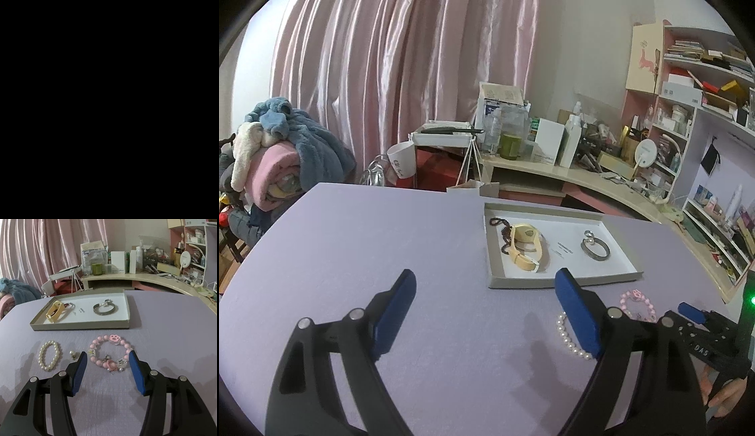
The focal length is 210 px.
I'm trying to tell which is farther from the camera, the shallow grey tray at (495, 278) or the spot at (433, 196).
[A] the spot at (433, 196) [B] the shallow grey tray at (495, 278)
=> A
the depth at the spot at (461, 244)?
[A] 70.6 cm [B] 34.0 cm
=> B
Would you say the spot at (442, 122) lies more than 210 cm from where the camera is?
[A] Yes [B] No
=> B
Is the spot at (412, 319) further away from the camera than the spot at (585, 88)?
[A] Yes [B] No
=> B
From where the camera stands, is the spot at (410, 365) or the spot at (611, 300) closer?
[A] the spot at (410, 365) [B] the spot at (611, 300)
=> A
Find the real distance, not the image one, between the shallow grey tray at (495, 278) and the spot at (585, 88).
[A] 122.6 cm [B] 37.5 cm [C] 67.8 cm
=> A
